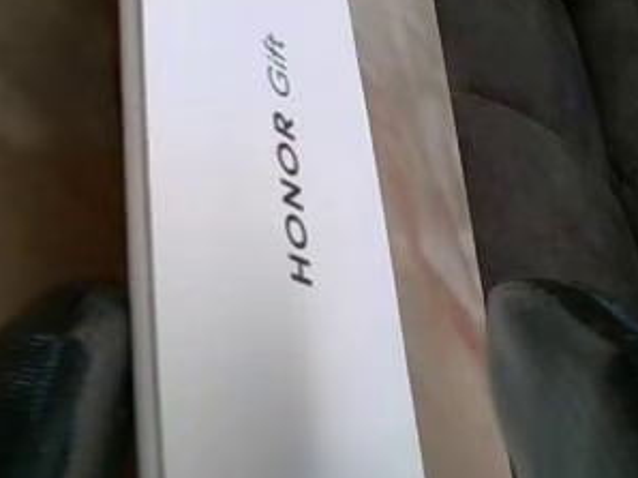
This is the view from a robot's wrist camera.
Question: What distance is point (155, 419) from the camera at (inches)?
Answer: about 3.3 inches

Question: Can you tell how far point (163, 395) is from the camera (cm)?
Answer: about 8.6 centimeters

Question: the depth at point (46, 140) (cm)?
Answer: about 13.8 centimeters

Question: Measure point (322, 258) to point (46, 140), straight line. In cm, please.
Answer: about 5.0 centimeters

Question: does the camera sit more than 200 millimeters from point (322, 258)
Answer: no

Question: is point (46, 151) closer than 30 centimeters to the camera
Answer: yes

